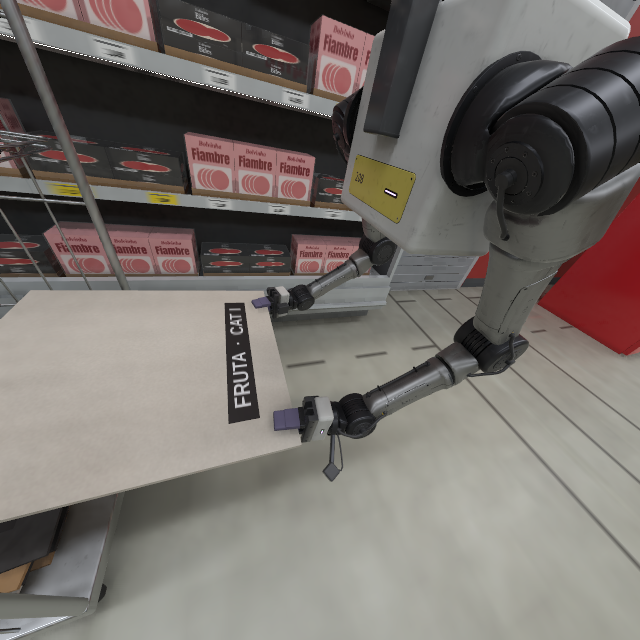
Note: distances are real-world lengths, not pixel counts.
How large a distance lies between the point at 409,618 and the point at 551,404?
4.283 ft

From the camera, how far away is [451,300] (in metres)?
2.08

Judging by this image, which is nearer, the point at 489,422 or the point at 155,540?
the point at 155,540

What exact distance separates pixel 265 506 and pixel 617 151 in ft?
3.32

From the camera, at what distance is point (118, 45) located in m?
0.60

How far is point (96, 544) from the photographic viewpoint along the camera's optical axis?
520 mm

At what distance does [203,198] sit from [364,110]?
67.9cm

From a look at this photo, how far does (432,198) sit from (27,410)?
0.73 metres

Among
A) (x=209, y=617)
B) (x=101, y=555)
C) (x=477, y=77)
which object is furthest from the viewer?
(x=209, y=617)

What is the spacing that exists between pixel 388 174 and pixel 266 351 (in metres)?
0.47

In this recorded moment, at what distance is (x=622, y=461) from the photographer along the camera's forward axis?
110.5 centimetres

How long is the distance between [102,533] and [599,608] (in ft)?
4.59

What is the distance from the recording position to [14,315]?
0.54 m

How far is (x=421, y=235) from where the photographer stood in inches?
13.47

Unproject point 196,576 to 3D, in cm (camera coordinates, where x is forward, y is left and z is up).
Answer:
(61.6, 32.6, -67.8)

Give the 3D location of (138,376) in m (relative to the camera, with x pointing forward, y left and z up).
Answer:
(0.490, 0.382, -0.119)

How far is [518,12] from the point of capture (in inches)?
8.42

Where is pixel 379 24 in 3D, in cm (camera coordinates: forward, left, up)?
(91.8, -23.4, 116.3)

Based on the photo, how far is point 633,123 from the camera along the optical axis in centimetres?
17.1

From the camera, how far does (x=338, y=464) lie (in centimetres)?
88.4

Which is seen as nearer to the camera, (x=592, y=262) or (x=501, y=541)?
(x=501, y=541)

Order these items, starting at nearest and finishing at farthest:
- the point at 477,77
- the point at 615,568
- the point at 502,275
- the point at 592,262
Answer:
1. the point at 477,77
2. the point at 502,275
3. the point at 615,568
4. the point at 592,262

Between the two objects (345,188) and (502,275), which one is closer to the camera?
(502,275)
